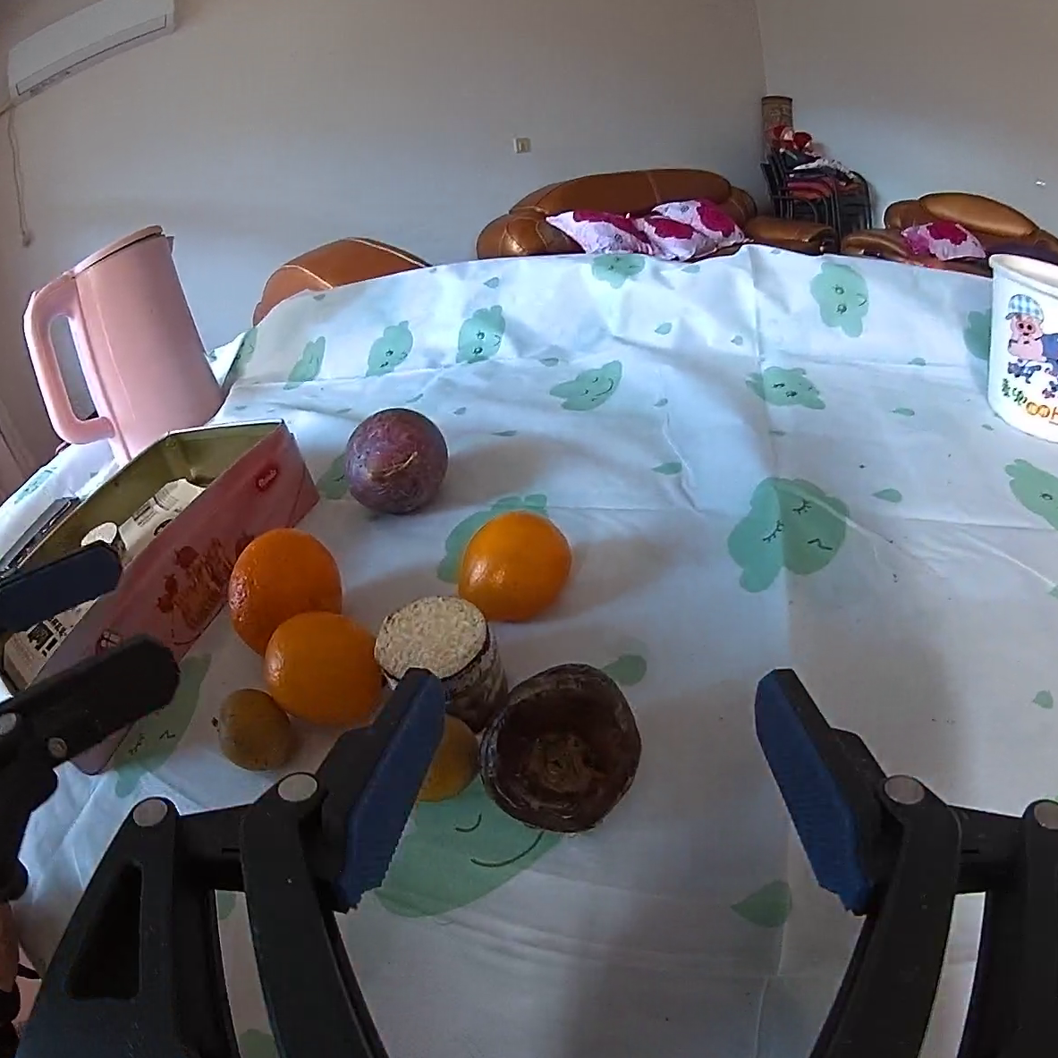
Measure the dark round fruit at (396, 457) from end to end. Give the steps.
Physical size ≈ 4.8 cm
Endpoints: (383, 512), (409, 409)
Size in pixels = √((409 − 383)² + (512 − 409)²) = 106 px
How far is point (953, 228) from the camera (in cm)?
246.1
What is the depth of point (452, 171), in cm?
226.6
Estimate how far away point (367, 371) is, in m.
0.44
